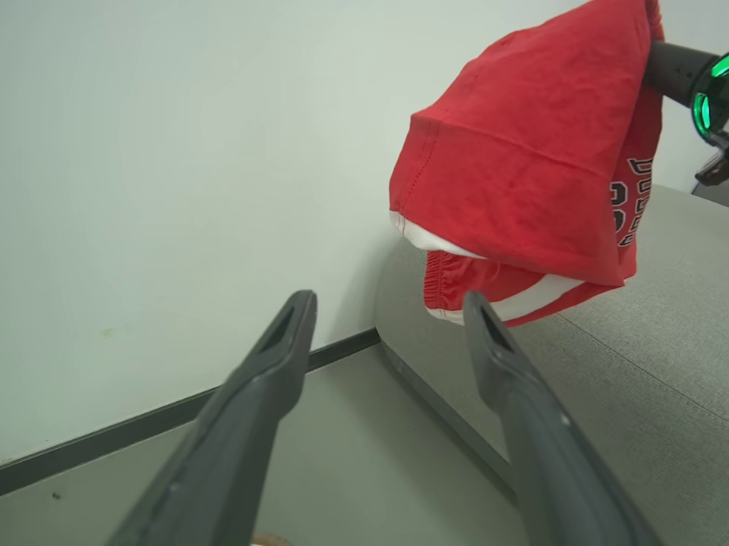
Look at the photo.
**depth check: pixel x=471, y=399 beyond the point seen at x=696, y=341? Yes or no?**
Yes

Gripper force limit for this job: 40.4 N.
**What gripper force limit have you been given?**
The gripper force limit is 40.4 N.

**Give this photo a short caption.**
Robot arm holding up clothing

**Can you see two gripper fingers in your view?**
Yes, two dark grey fingers reach up from the bottom of the view.

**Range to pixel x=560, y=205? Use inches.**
7.1

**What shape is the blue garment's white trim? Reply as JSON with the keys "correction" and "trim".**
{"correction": "the garment is red, not blue", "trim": "white bands along the edges"}

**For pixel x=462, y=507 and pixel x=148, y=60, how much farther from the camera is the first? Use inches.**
6.5

